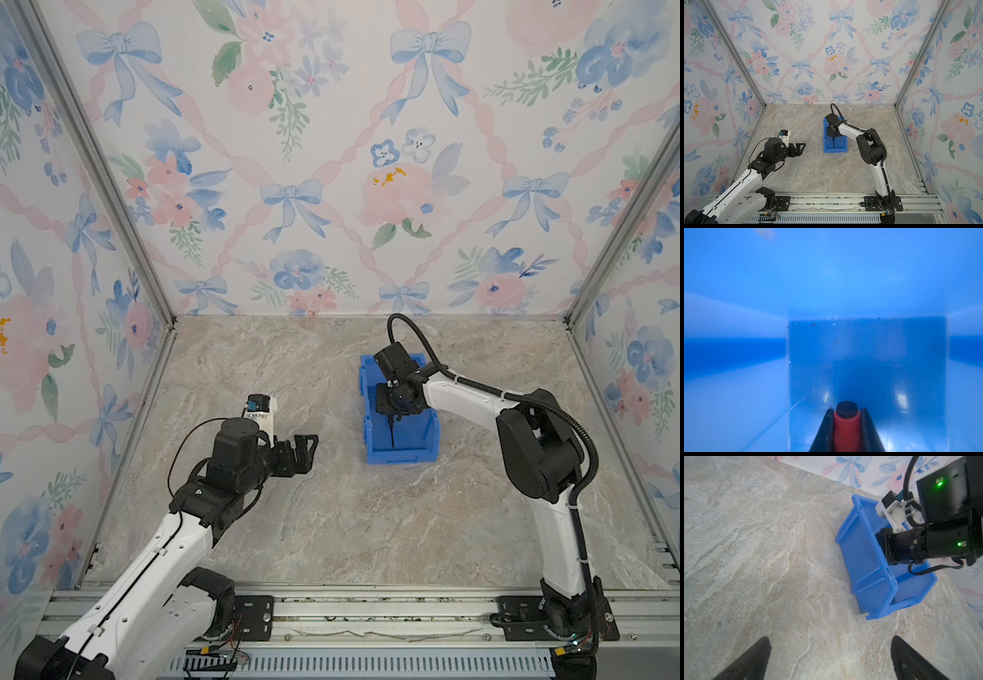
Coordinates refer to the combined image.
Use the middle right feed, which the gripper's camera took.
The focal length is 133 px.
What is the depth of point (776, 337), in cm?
9.6
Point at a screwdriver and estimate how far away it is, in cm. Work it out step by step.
Pixel: (846, 429)
Opposite edges: (834, 430), (860, 430)
Size in pixels = 860 − 834 = 26 px
Real size ≈ 1.4 cm
Distance from the camera = focal length × real size / size in pixels = 133 × 1.4 / 26 = 7.2 cm
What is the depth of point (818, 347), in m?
0.109
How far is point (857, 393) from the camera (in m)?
0.107
